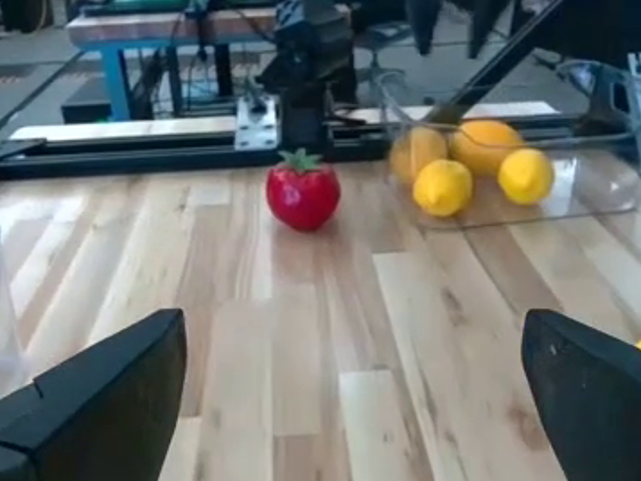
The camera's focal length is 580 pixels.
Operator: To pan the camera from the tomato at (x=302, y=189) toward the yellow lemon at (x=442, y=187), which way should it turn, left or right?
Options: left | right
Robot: right
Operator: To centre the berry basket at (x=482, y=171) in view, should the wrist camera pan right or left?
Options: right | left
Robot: right
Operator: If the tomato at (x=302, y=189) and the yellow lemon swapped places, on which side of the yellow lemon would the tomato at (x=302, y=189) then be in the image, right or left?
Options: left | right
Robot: right
